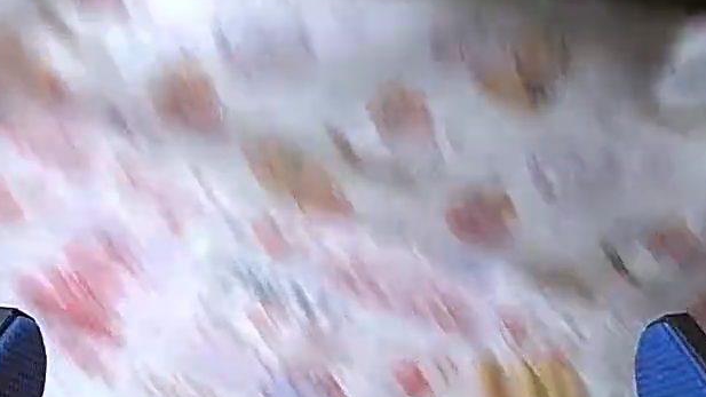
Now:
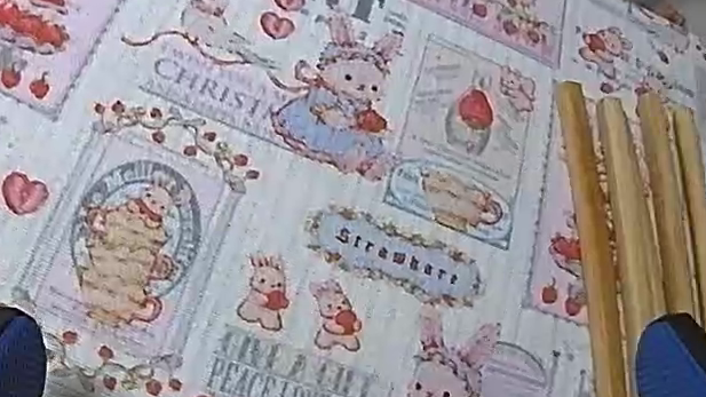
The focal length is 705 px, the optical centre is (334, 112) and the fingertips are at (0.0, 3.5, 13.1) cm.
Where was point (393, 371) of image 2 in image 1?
out of view
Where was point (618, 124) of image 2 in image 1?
[529, 382]
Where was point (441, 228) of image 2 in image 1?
out of view
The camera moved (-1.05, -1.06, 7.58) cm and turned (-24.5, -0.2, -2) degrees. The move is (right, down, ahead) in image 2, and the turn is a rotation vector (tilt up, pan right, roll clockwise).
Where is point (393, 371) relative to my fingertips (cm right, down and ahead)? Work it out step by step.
Match in image 1: out of view, so can't triangulate
Depth ≈ 15.2 cm
Right of the camera ≈ 1.3 cm
Down from the camera ≈ 5.9 cm
From the fingertips = (right, down, depth) - fingertips = (1.3, 5.9, 15.2) - (0.0, 3.5, 13.1) = (1.3, 2.4, 2.1) cm
Would closing now pinch that exact spot? no
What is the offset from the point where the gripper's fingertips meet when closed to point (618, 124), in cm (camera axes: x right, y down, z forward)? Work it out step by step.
Match in image 1: (529, 382)
Lens distortion: noticeable, but triangulation still works here
Corrected for the turn = (529, 382) rotated by (24.5, 0.2, 2) degrees = (515, 75)
Parallax in x = 515 - 618 = -103 px
Pixels from centre = 515 - 334 = 181 px
Depth = (focal length * move right - pixels from centre * move ahead) / parallax = (705 * (-1.05) - 181 * 7.58) / (-103) = (-740.25 - 1371.98) / (-103) = -2112.23 / (-103) = 20.5 cm
Right of the camera ≈ 8.8 cm
Down from the camera ≈ 0.4 cm
From the fingertips = (right, down, depth) - fingertips = (8.8, 0.4, 20.5) - (0.0, 3.5, 13.1) = (8.8, -3.1, 7.4) cm
Would closing now pinch that exact spot? no
